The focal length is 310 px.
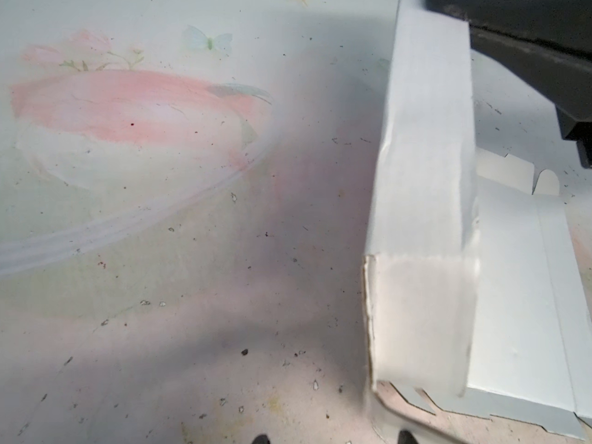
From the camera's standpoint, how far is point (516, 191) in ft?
0.989

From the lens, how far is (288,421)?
0.164m

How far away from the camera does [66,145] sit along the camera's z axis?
0.242 m

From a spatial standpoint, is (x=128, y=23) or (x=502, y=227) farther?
(x=128, y=23)

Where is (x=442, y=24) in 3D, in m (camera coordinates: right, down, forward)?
(0.057, -0.070, 0.125)

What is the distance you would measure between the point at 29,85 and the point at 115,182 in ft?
0.337

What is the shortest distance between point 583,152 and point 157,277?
24.3 centimetres

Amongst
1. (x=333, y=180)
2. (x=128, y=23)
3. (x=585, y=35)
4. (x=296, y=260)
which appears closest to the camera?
(x=585, y=35)

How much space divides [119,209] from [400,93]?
192mm

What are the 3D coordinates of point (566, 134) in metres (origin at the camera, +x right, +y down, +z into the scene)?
(0.139, -0.042, 0.151)

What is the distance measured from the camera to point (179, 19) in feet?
1.124

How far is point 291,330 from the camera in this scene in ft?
0.631

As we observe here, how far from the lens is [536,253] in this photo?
0.262 m

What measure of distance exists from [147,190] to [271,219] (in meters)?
0.085

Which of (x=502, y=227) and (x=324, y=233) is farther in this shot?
(x=502, y=227)

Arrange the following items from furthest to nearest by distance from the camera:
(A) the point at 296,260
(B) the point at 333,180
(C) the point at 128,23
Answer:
(C) the point at 128,23
(B) the point at 333,180
(A) the point at 296,260

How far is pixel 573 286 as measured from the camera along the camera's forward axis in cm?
24.9

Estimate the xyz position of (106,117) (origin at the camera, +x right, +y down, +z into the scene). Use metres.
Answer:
(-0.138, -0.070, 0.262)

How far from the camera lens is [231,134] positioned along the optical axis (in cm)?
27.4

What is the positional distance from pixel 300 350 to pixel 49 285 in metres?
0.146

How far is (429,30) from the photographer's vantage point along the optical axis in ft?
0.403

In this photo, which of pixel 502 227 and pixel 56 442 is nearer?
pixel 56 442

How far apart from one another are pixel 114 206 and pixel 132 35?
0.568 feet
